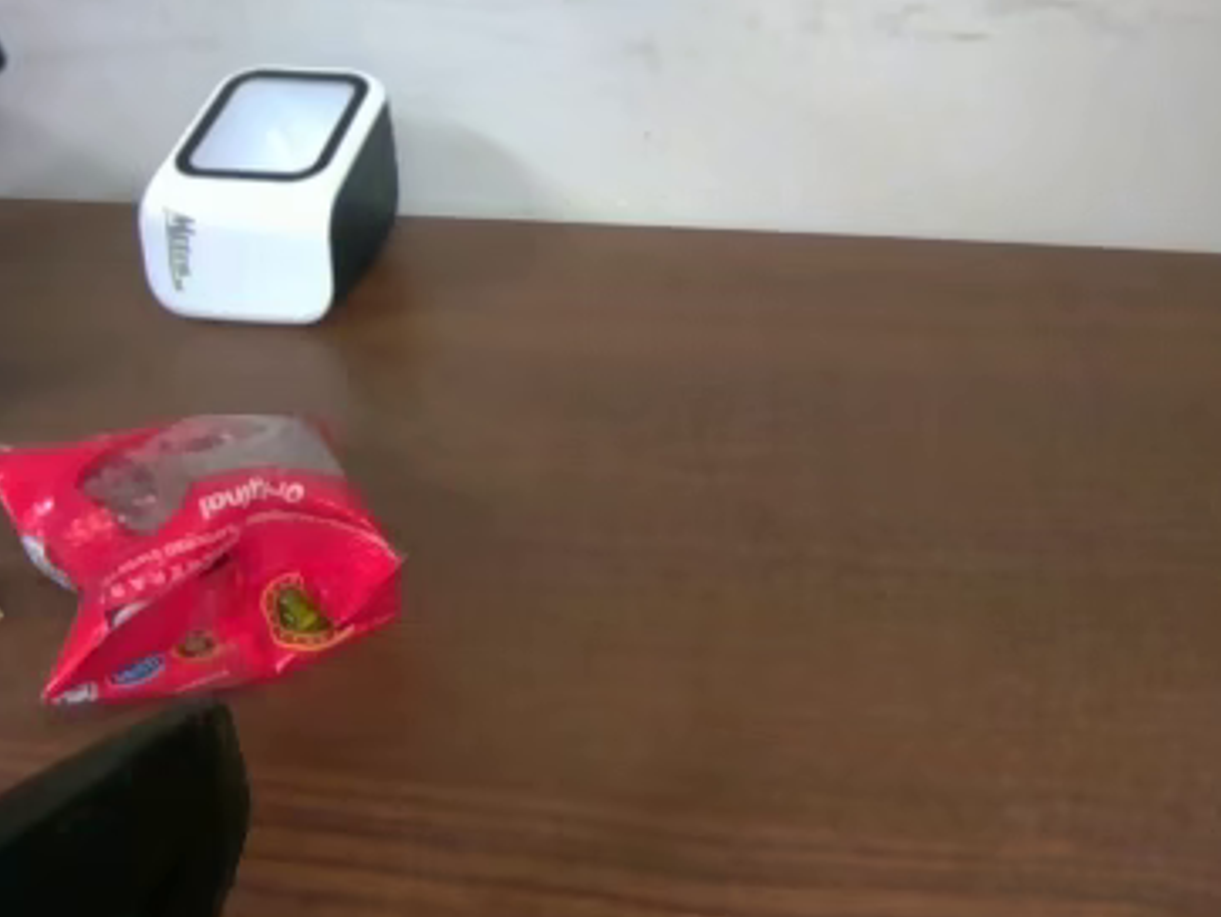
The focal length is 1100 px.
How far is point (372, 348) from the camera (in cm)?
49.5
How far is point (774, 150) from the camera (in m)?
0.619
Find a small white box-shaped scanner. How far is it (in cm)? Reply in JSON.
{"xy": [274, 190], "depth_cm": 49.7}
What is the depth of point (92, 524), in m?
0.326
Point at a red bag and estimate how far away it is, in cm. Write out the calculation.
Position in the image: (190, 517)
Edge pixels: (56, 576), (375, 526)
Size in pixels = sqrt((375 - 56)^2 + (576 - 526)^2) = 323 px
Actual size ≈ 9.5 cm
Distance = focal length * actual size / size in pixels = 1100 * 9.5 / 323 = 32.4 cm
